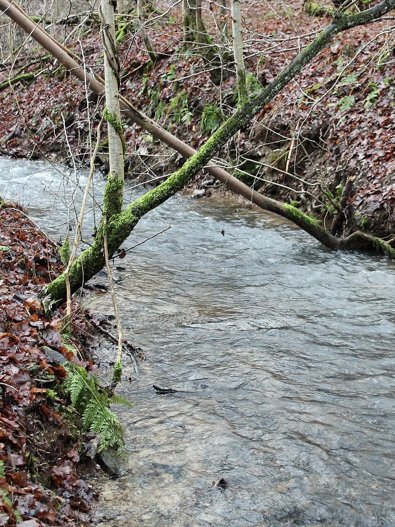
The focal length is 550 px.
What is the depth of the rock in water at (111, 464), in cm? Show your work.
Edge pixels: (99, 451), (123, 475)
Actual size ≈ 24.5 cm
Size in the image = √((123 - 99)² + (475 - 451)²) = 34 px
Depth = focal length · actual size / size in the image = 550 · 24.5 / 34 = 396.3 cm
